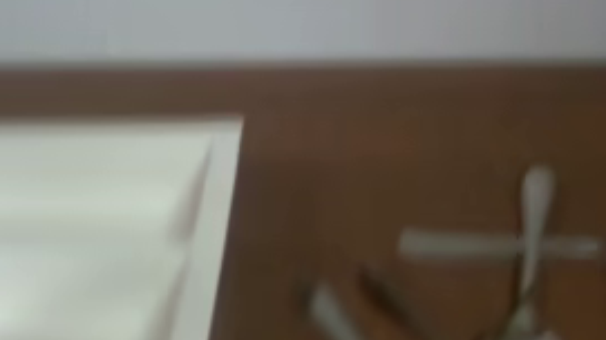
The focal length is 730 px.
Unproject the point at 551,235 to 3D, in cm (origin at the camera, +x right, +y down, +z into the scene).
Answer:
(15.5, 4.0, 47.1)

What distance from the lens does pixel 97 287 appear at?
1.340 ft

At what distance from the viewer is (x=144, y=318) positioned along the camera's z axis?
0.413 metres

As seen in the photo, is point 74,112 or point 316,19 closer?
point 74,112

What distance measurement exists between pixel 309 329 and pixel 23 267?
0.533 feet

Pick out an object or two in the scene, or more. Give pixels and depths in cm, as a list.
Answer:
- container [211,249]: 39.7 cm

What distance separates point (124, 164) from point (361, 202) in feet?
0.531

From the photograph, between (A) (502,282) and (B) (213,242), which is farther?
(A) (502,282)

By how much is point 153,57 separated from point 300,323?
0.347 m

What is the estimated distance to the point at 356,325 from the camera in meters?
0.418

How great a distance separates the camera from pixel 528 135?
561 millimetres

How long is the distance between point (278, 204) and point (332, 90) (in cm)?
15.7

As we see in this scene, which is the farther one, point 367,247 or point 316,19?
point 316,19

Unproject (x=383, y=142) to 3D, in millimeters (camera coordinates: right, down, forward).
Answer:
(60, -22, 558)

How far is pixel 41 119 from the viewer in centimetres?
59.9

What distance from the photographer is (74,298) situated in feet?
1.354

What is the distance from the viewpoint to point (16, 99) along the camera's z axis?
62.9 cm

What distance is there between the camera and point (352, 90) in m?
0.621
